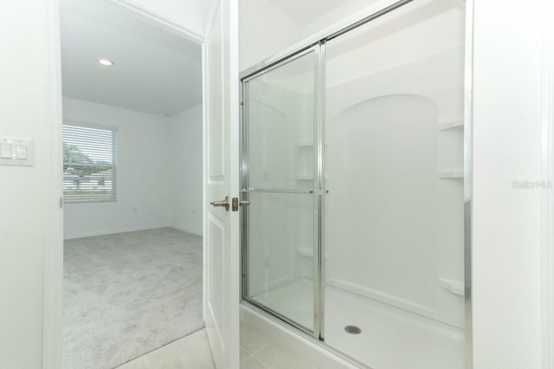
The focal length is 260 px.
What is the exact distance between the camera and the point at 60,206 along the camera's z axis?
1195 millimetres

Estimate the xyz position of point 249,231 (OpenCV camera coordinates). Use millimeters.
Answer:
(-231, 399, 2168)

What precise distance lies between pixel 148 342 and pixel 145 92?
12.7 ft

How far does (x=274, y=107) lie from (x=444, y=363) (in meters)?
2.09

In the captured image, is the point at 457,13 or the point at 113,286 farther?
the point at 113,286

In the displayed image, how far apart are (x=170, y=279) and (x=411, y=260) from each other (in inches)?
94.1

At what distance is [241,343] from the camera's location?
1.72m

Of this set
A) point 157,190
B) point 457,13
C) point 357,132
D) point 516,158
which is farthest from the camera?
point 157,190

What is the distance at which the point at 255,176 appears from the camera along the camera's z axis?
2.15 m

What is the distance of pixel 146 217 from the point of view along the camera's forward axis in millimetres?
5570

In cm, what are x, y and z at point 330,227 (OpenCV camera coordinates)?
(50, 40, 239)

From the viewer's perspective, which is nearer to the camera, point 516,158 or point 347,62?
point 516,158

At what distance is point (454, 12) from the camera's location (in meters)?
1.69

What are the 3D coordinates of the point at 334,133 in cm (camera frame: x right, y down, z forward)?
(53, -46, 234)

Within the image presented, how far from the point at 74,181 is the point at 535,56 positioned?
19.6 ft

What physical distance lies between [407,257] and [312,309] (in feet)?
2.80

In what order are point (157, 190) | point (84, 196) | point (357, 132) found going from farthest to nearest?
point (157, 190), point (84, 196), point (357, 132)

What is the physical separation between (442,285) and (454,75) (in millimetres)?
1410

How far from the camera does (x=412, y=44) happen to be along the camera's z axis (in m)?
1.89

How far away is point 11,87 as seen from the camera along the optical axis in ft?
3.53

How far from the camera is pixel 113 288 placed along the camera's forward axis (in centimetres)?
254

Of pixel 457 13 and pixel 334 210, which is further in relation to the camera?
pixel 334 210

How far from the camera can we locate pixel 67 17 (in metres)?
2.33
